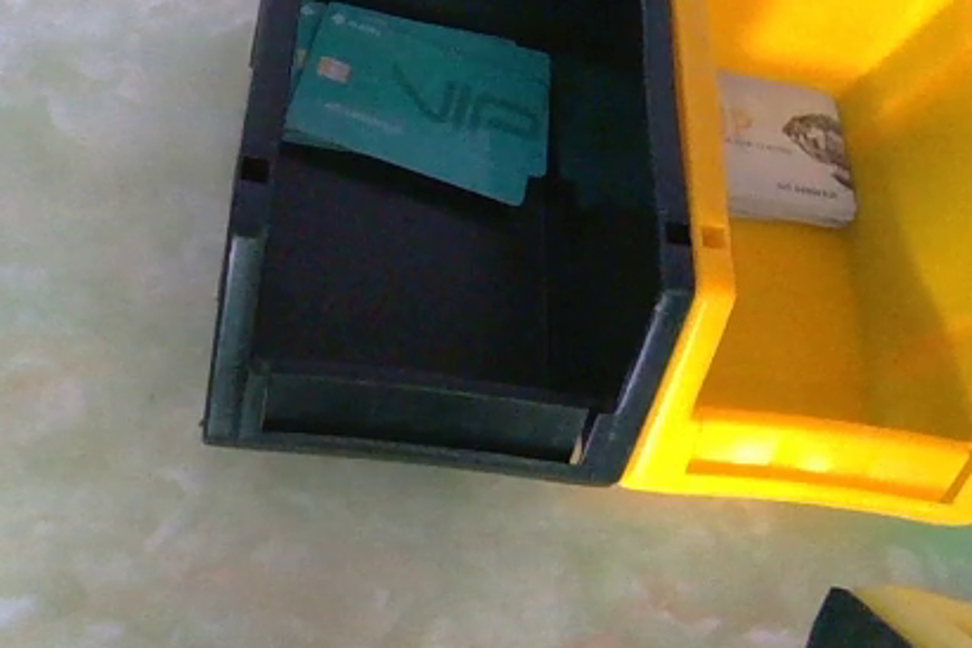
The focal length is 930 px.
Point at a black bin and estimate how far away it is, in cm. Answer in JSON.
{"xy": [407, 318], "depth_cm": 30.2}
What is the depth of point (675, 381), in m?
0.250
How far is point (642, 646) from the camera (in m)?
0.280
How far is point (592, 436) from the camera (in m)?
0.257
